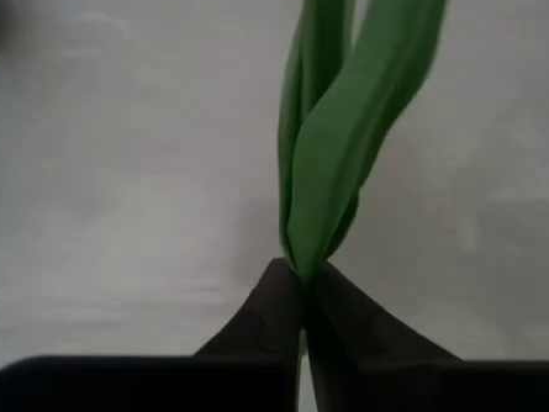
### What is the Euclidean distance between pixel (267, 128) and pixel (460, 135)?
A: 16.8 centimetres
B: 10.4 centimetres
C: 6.4 centimetres
D: 4.0 centimetres
C

### Looking at this photo, is pixel (529, 156) or pixel (5, 392) farther from where the picture was taken?
A: pixel (5, 392)
B: pixel (529, 156)
B

### As seen in the photo, which lies farther from the camera: pixel (143, 320) or pixel (460, 135)?
A: pixel (460, 135)
B: pixel (143, 320)
B

### distance from camera to pixel (267, 128)?
A: 8.7 centimetres
B: 14.6 centimetres
B

### How far is pixel (194, 233) located from pixel (529, 156)?
A: 2.5 centimetres
B: 11.8 centimetres
C: 1.2 centimetres
D: 5.5 centimetres
B

